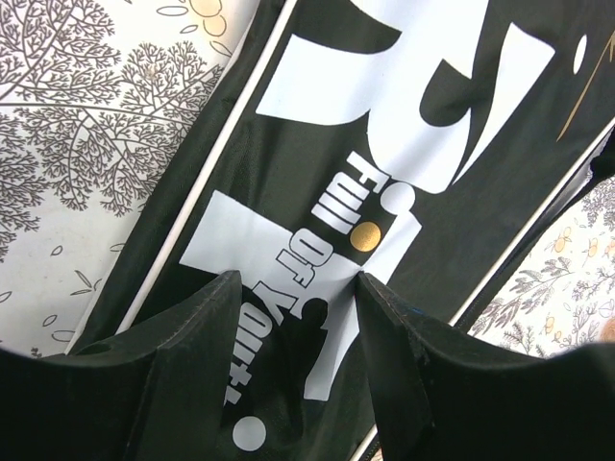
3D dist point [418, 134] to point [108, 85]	11.3 cm.
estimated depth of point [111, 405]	5.3 cm.
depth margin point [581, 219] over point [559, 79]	8.9 cm.
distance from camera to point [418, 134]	14.9 cm.
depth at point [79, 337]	13.1 cm.
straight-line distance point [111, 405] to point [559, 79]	22.2 cm.
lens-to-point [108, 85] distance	12.1 cm.
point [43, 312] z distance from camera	12.6 cm.
